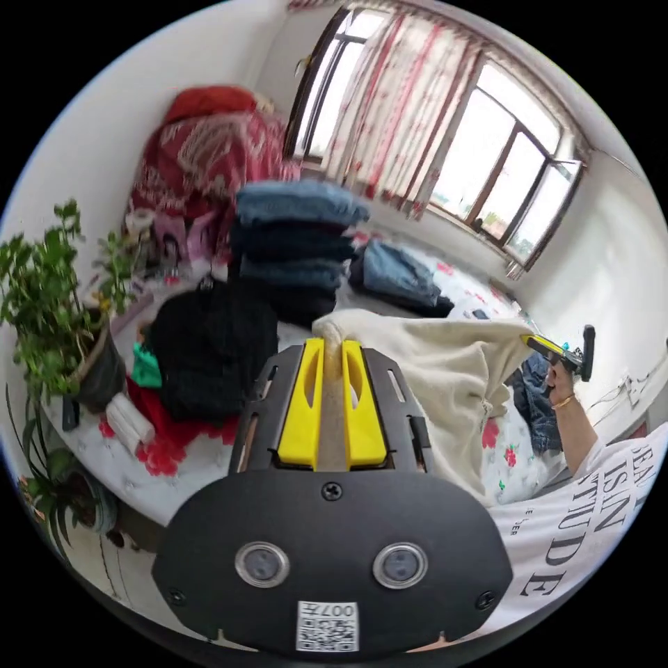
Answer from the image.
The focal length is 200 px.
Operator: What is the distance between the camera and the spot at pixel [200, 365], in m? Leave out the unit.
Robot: 0.310
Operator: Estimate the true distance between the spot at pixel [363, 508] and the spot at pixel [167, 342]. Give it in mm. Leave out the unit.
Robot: 437
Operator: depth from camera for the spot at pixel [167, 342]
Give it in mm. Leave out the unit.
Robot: 303
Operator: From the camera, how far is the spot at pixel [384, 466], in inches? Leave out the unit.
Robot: 2.4
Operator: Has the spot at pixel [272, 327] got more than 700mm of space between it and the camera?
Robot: no
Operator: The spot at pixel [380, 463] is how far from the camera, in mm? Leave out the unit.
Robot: 61
